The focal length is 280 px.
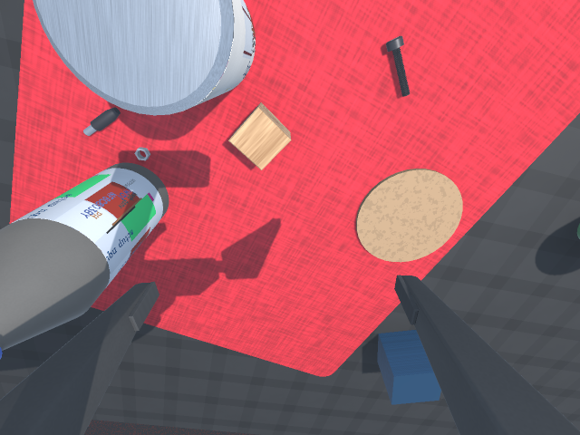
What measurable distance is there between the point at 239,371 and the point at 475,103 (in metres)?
0.406

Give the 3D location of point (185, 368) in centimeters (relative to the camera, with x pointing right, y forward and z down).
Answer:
(-14.2, 37.7, 20.4)

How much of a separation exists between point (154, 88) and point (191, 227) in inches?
6.88

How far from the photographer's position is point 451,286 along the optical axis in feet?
1.047

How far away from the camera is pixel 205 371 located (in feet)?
1.249

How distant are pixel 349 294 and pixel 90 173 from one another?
0.285 metres

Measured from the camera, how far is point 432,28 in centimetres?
20.0

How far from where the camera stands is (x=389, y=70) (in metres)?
0.212

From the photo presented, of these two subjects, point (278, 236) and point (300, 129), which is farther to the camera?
point (278, 236)

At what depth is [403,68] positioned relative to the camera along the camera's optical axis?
206 millimetres

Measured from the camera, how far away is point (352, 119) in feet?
0.748

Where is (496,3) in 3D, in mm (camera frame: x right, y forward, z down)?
(143, 194, -149)

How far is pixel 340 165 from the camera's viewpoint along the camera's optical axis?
246mm

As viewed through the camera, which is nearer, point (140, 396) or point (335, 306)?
point (335, 306)

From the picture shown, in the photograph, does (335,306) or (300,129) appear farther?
(335,306)

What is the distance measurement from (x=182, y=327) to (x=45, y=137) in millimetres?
238

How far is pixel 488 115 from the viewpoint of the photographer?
229 millimetres
